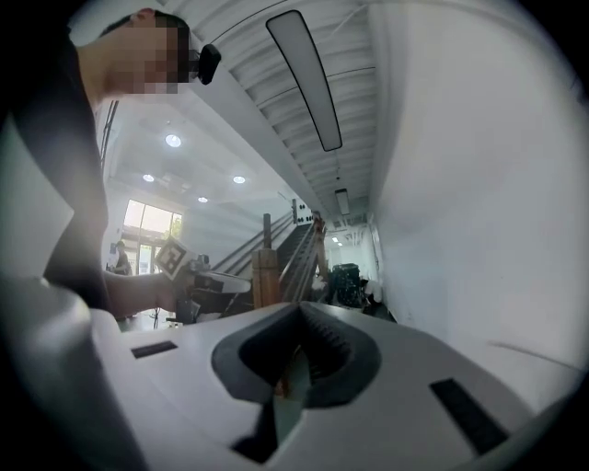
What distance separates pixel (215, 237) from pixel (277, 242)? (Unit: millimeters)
2035
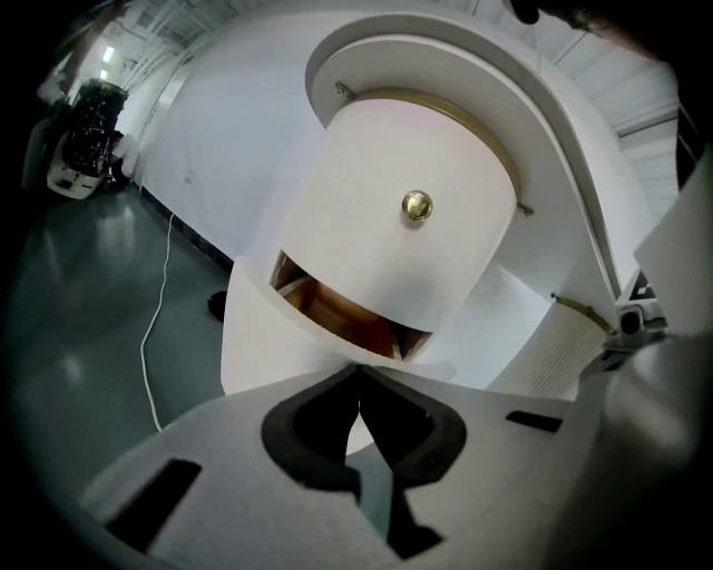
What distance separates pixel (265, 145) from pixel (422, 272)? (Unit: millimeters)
1011
